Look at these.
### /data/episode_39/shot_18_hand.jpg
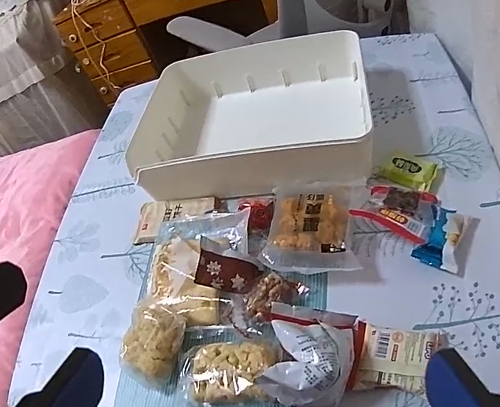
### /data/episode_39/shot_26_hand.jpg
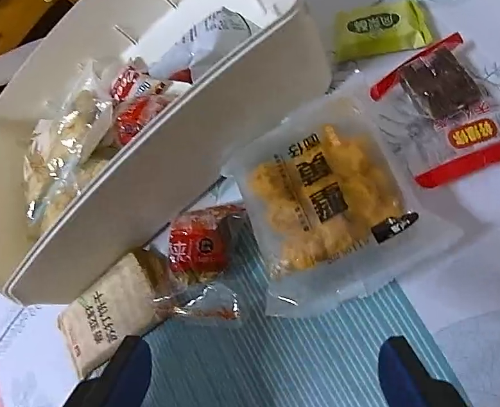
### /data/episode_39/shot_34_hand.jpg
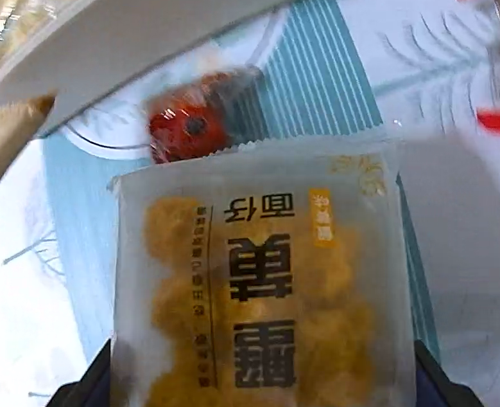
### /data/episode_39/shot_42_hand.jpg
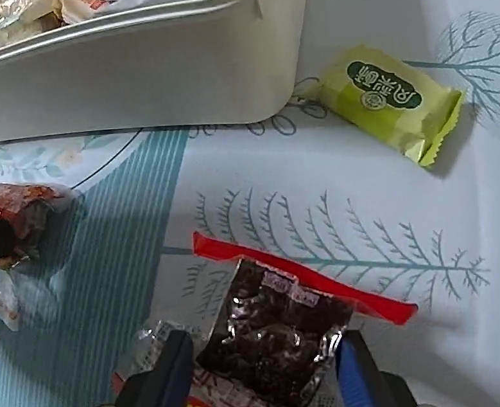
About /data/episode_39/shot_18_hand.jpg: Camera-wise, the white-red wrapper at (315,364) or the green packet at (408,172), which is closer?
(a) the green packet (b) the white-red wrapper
b
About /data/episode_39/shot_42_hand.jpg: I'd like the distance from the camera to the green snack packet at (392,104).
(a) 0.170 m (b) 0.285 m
a
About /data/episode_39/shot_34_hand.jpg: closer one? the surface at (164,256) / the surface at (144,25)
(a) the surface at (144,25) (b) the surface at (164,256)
b
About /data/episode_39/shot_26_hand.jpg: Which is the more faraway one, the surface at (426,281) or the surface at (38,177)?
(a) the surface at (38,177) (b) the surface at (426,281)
a
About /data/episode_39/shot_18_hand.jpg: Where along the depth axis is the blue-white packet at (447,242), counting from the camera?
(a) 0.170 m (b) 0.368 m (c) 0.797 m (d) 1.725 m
b
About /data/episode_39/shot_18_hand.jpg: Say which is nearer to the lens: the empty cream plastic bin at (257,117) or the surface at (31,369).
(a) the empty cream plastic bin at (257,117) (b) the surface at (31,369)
b
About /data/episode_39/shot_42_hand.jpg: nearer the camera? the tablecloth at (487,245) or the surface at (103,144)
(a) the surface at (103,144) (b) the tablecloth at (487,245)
b
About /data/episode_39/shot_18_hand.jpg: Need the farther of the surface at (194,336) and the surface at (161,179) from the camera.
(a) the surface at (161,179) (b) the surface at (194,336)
a
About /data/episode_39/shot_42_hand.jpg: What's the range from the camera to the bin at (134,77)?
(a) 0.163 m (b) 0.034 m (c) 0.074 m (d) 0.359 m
a
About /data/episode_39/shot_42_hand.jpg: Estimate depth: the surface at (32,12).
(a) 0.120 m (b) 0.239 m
b
